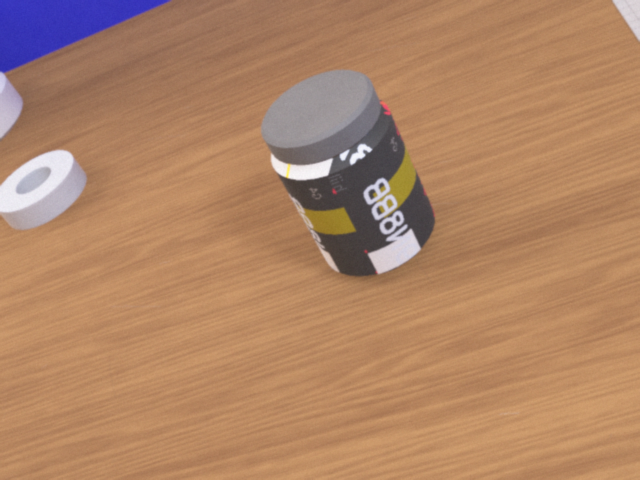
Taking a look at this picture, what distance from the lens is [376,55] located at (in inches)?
25.66

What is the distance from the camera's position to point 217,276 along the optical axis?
53.6 centimetres

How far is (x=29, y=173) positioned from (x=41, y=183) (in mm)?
13

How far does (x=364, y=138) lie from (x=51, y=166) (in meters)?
0.350

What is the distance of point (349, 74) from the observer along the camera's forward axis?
44.8 centimetres

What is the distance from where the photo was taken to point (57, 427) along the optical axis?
0.495 metres

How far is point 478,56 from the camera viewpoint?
1.952 feet

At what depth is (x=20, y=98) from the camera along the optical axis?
857mm

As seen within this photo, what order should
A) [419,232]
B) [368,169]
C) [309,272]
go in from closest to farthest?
1. [368,169]
2. [419,232]
3. [309,272]

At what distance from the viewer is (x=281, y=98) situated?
459 millimetres

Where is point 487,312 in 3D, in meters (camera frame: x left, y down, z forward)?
(-0.080, 0.035, 0.428)

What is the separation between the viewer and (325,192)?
0.436 m

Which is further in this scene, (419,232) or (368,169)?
(419,232)

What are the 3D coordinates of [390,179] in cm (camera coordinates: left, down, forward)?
(-3.5, -3.0, 44.2)

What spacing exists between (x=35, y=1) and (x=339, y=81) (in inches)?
22.22

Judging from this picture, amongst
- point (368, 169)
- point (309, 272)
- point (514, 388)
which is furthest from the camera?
point (309, 272)

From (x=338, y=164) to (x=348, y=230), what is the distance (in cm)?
4.0

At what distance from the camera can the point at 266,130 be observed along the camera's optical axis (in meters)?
0.441

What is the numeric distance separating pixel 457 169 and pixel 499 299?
111 mm

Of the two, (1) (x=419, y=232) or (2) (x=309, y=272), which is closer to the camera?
(1) (x=419, y=232)

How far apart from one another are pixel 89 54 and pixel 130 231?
1.121 feet

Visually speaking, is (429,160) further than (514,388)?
Yes

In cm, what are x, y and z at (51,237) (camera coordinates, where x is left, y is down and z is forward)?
(19.7, -0.2, 65.2)
